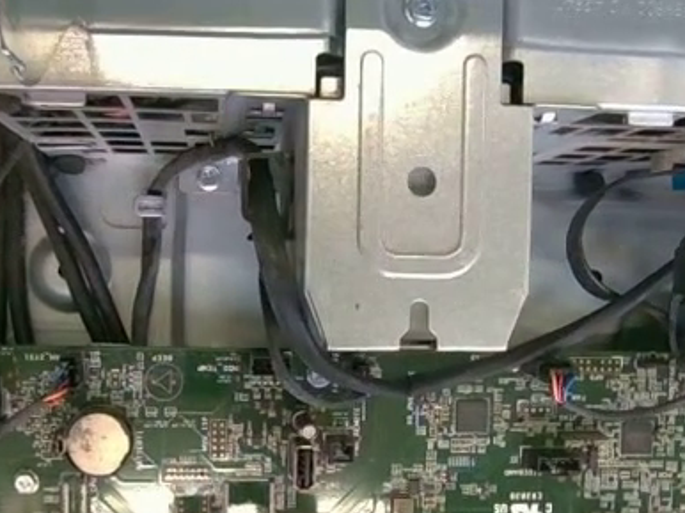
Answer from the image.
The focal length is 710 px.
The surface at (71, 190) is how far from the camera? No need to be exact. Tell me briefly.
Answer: It's 23cm away.
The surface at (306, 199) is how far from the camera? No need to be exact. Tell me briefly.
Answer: It's 15cm away.
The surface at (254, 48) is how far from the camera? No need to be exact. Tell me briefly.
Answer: It's 15cm away.
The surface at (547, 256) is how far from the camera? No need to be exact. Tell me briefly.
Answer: It's 26cm away.
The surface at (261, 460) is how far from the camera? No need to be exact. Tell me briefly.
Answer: It's 23cm away.
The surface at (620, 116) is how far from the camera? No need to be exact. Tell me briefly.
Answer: It's 17cm away.
